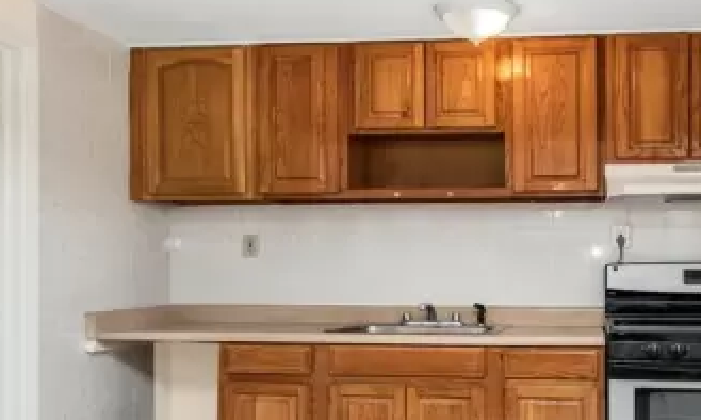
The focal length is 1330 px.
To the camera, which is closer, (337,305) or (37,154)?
(37,154)

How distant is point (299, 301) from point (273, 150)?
777 mm

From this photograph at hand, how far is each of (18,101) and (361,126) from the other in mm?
1528

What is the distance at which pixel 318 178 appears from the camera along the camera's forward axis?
559 cm

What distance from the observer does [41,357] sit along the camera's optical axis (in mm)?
4666

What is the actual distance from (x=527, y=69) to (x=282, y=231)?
134cm

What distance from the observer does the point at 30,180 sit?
4658 mm

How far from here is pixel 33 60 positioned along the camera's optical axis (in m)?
4.73

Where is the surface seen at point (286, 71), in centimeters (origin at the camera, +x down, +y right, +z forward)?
(-58, -27, 562)

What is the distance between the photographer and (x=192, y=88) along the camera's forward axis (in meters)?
5.69

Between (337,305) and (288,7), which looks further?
(337,305)

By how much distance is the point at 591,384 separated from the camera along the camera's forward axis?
16.5ft

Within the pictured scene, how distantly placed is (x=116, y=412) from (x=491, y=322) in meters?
1.65

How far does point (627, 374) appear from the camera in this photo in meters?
4.92

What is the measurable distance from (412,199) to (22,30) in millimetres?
1786

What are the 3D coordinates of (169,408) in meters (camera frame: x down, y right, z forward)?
(0.92, -0.84, 6.13)

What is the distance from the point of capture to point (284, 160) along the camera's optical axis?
5.62 m

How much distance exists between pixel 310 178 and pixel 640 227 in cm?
142

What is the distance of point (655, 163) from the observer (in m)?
5.37

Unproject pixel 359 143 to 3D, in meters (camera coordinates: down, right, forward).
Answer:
(-0.28, 0.03, 5.75)
